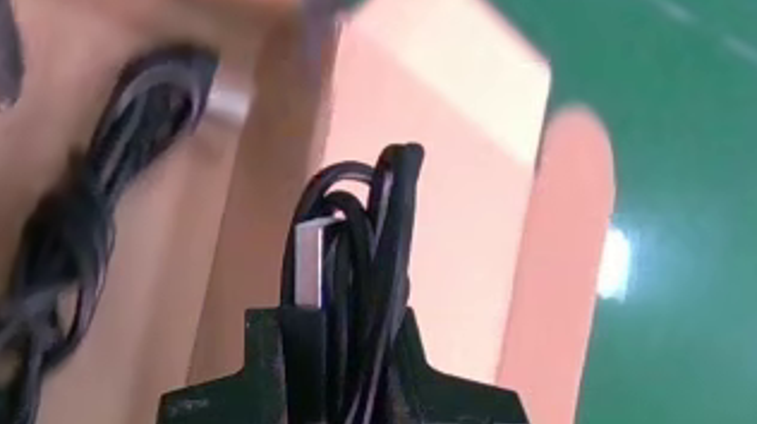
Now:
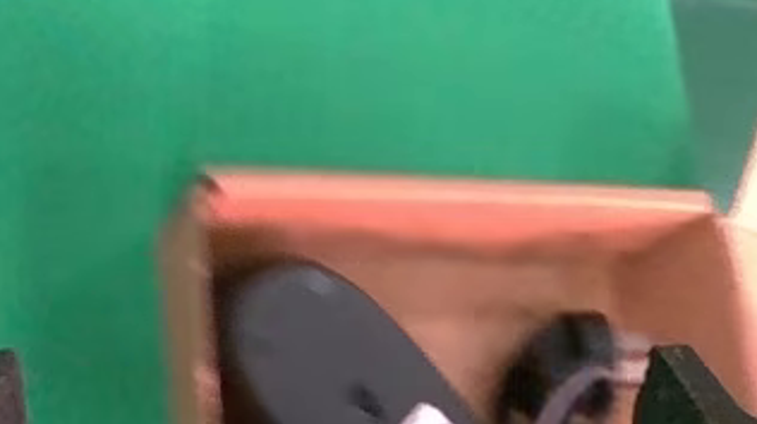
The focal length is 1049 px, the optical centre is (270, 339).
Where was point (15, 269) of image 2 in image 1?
out of view
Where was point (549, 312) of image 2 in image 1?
[185, 41]
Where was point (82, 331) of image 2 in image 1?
out of view
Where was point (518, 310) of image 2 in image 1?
[159, 28]
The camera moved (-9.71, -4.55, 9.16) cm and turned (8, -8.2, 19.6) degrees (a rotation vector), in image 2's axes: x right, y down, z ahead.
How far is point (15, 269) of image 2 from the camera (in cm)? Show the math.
Match in image 1: out of view, so can't triangulate
Estimated depth ~ 29.6 cm
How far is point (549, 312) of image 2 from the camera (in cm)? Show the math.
Match in image 1: (185, 41)
Lens distortion: small
Without the rotation = (185, 41) rotated by (-8, 8.2, -19.6) degrees = (266, 212)
Shift in x = 266 - 549 = -283 px
Pixels from centre = 266 - 270 = -4 px
Depth = (focal length * move right - pixels from centre * move ahead) / shift = (1049 * (-9.71) - (-4) * 9.16) / (-283) = (-10185.79 - (-36.64)) / (-283) = -10149.15 / (-283) = 35.9 cm
